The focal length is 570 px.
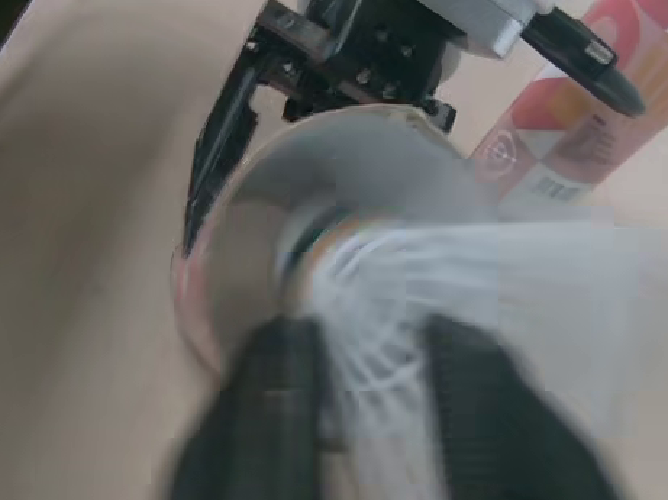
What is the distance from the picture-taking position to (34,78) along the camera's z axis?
29.0 cm

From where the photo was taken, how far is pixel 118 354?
0.23 metres

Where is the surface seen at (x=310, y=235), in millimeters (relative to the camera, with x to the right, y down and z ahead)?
(-5, -3, 125)

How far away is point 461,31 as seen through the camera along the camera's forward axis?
17.3cm

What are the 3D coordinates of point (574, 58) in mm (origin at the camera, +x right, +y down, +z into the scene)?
(85, -68, 207)

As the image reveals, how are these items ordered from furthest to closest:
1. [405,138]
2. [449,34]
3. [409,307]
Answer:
1. [449,34]
2. [405,138]
3. [409,307]

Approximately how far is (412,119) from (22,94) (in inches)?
9.29

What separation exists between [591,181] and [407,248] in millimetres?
243

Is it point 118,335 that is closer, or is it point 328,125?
point 328,125

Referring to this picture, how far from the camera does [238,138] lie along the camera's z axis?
0.19 meters

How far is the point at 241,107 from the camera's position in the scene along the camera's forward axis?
0.19m

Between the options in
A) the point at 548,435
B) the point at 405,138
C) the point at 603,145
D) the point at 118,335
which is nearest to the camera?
the point at 548,435

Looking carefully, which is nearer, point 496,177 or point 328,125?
point 328,125

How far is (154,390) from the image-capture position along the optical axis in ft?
0.73

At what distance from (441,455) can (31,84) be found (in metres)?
0.30

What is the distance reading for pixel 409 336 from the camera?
0.10 m

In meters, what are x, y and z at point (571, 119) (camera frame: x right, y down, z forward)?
(0.120, -0.066, 0.294)

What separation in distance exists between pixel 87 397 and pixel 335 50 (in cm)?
15.6

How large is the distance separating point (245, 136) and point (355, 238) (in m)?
0.10

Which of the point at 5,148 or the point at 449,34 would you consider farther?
the point at 5,148

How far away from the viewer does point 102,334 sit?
228 millimetres

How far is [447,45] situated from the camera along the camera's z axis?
19.3 centimetres
